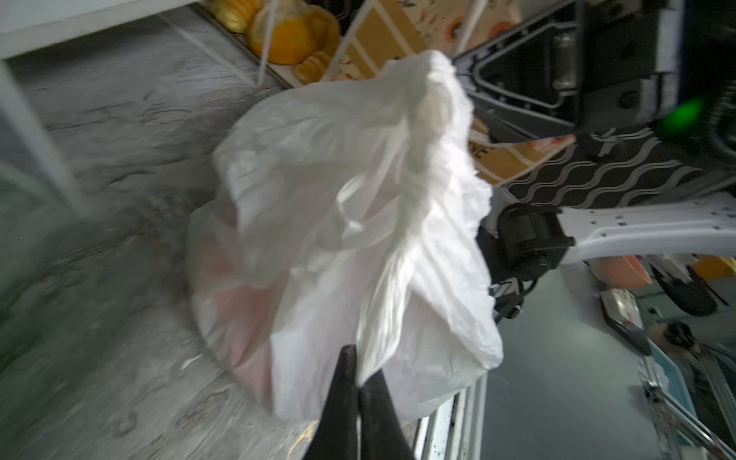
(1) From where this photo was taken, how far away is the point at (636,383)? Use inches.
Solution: Roughly 21 in.
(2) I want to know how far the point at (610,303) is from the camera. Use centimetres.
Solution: Roughly 59 cm.
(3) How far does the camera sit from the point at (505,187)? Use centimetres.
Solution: Roughly 68 cm.
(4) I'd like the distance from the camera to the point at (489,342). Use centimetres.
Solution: Roughly 11 cm.
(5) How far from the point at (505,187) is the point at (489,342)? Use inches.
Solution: Roughly 26 in.
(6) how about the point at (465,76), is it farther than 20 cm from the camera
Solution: No.
